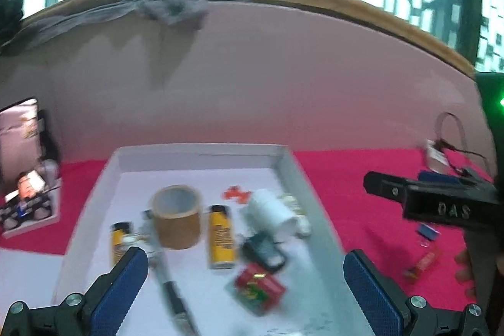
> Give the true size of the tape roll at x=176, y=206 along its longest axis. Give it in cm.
6.6 centimetres
